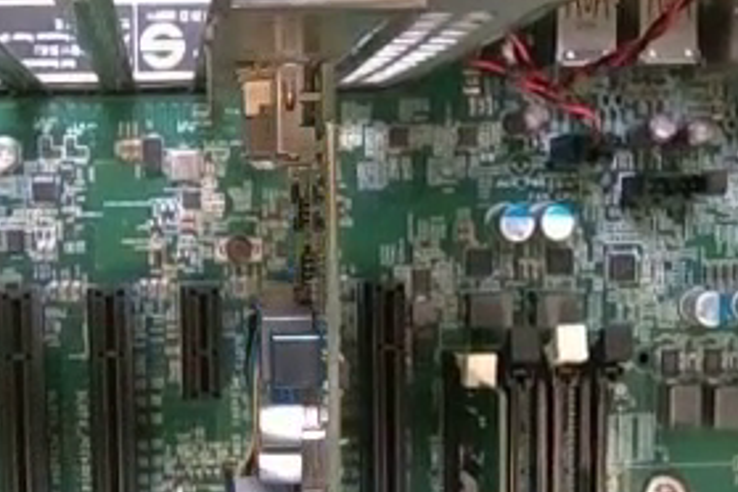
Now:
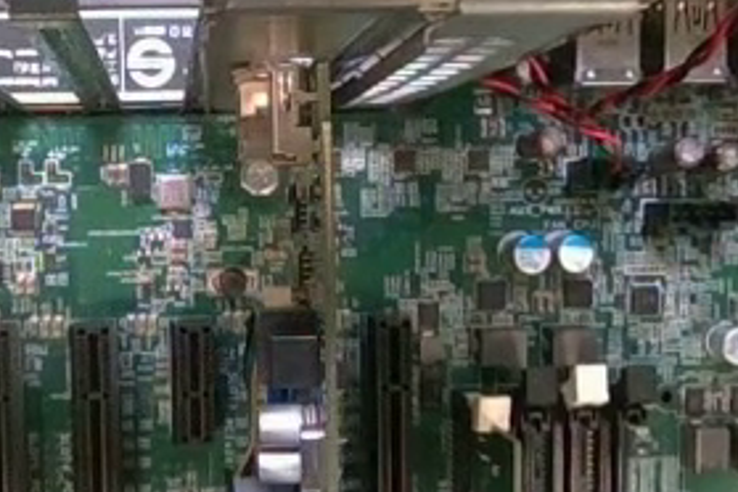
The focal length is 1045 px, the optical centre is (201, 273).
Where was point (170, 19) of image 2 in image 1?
[181, 5]
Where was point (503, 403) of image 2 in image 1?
[490, 360]
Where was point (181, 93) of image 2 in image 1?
[191, 74]
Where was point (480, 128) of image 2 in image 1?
[468, 106]
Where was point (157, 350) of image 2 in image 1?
[168, 313]
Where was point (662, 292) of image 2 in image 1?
[639, 259]
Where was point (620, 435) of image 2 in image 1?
[599, 392]
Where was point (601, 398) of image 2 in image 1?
[581, 356]
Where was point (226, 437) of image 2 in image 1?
[232, 395]
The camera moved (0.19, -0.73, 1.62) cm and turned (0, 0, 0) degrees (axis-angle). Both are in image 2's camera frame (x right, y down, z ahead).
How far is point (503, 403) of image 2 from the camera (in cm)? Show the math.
Same point in image 1: (490, 360)
Lens distortion: small
With the camera's turn undone = (490, 360) rotated by (0, 0, 0) degrees = (490, 360)
Parallax in y = 360 - 403 = -43 px
Pixels from centre = 360 - 273 = 87 px
Depth = (focal length × move down - pixels from centre × move ahead) / parallax = (1045 × (-0.73) - 87 × 1.62) / (-43) = (-762.85 - 140.94) / (-43) = -903.79 / (-43) = 21.0 cm
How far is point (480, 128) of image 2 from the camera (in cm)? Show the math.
Same point in image 1: (468, 106)
Lens distortion: small
With the camera's turn undone = (468, 106) rotated by (0, 0, 0) degrees = (468, 106)
Parallax in y = 106 - 128 = -22 px
Pixels from centre = 106 - 273 = -167 px
Depth = (focal length × move down - pixels from centre × move ahead) / parallax = (1045 × (-0.73) - (-167) × 1.62) / (-22) = (-762.85 - (-270.54)) / (-22) = -492.31 / (-22) = 22.4 cm
